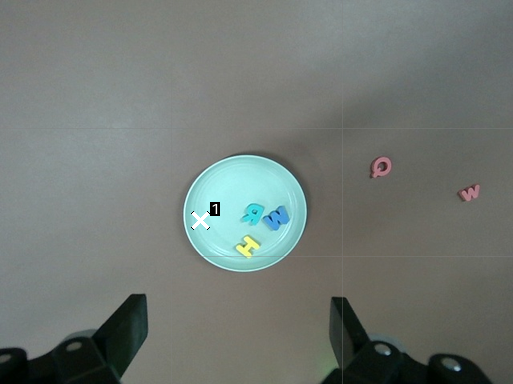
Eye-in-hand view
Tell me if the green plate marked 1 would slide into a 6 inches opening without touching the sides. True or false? false
